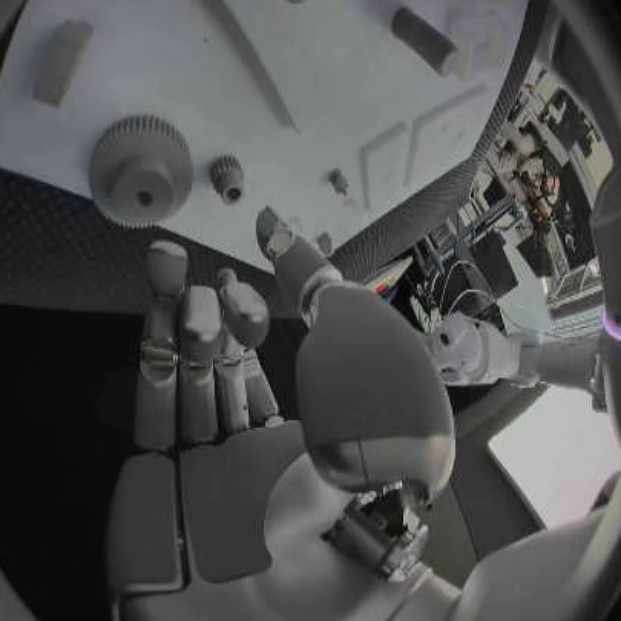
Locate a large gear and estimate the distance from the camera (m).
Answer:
[143,170], 0.067 m

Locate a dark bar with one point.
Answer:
(423, 42)

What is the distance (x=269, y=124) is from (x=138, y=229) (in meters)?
0.112

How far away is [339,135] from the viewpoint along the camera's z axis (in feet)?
0.462

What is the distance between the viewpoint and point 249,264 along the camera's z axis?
252 mm

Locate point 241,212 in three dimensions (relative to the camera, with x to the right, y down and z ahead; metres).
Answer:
(-0.058, -0.068, 0.163)

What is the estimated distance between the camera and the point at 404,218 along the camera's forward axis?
388 mm

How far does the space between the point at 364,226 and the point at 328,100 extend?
0.767ft

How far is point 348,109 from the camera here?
0.394 feet

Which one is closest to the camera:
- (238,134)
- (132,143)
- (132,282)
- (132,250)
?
(132,143)

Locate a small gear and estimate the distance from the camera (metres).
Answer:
(227, 174), 0.107 metres

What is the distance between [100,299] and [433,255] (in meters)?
1.359

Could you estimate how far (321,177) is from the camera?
175 mm

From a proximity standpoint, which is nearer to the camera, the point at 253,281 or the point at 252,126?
the point at 252,126

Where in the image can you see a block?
(60, 62)

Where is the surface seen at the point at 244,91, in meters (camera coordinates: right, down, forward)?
(-0.032, -0.094, 0.082)

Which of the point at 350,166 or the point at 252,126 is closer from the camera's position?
the point at 252,126

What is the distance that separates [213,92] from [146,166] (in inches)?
1.79

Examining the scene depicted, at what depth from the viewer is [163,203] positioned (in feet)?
0.291

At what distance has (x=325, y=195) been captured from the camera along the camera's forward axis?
20.5 centimetres

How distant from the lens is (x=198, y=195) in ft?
0.404
